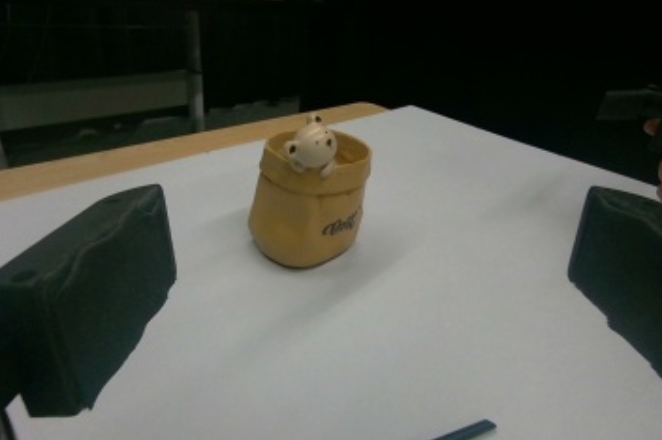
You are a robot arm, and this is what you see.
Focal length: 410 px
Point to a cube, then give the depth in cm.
No cube in view.
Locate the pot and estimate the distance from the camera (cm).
(311, 211), 27 cm
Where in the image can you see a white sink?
White sink not found.
